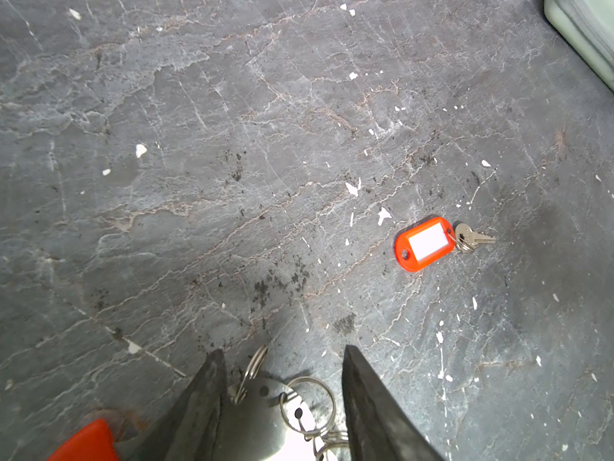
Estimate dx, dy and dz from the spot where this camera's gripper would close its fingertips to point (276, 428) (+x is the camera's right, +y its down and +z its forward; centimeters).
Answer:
(-0.5, 3.3, 1.8)

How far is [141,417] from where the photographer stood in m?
0.095

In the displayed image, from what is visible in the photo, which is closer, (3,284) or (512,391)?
(3,284)

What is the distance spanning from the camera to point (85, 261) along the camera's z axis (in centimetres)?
9.5

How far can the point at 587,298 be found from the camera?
0.742 ft

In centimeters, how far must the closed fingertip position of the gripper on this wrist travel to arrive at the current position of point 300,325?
3.1

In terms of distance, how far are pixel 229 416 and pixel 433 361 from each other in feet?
0.370

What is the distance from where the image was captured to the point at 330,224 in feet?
0.472

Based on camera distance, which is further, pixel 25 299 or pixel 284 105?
pixel 284 105

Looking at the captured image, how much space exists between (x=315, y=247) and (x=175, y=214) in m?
0.070

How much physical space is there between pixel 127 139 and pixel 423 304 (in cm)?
17.6

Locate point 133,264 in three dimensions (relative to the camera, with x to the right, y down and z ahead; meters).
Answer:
(-0.072, 0.013, 0.102)

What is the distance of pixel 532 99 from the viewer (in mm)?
258

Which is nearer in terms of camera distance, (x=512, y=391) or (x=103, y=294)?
(x=103, y=294)

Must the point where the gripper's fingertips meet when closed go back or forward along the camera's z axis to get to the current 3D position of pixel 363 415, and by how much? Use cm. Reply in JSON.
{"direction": "back", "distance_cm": 1.8}

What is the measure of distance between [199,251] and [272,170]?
0.054 m

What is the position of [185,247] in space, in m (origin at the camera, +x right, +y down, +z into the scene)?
(-0.054, 0.007, 0.111)

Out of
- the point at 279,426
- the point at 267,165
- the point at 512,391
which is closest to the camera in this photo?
the point at 279,426

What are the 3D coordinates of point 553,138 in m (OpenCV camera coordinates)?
(0.229, -0.081, 0.259)

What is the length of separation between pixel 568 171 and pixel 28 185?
15.27 inches

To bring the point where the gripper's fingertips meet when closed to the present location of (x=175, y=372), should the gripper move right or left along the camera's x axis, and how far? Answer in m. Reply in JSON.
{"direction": "left", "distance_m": 0.044}

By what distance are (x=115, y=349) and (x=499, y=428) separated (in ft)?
0.675

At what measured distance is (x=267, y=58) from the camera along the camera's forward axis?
0.147 metres

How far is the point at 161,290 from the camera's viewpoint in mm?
105

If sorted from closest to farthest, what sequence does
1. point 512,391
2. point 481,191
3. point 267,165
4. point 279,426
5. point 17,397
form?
point 17,397 → point 279,426 → point 267,165 → point 512,391 → point 481,191

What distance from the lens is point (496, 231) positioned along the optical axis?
0.651ft

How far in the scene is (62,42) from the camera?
104 millimetres
